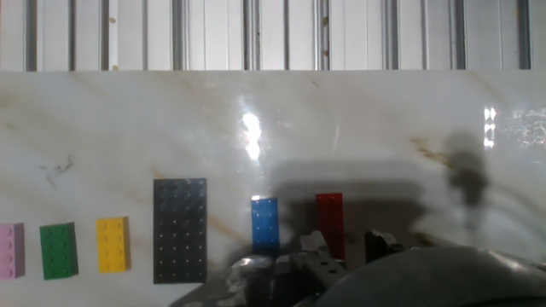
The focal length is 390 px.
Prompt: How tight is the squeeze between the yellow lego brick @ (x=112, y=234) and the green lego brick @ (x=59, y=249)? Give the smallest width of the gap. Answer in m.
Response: 0.014 m

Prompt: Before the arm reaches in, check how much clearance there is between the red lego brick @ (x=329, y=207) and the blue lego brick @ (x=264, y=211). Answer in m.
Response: 0.024 m

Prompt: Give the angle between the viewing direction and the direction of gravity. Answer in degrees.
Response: 4 degrees

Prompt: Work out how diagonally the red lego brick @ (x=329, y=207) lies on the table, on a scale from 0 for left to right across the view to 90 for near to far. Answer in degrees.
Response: 86 degrees

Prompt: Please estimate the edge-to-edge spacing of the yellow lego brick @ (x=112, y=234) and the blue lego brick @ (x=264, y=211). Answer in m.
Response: 0.074 m

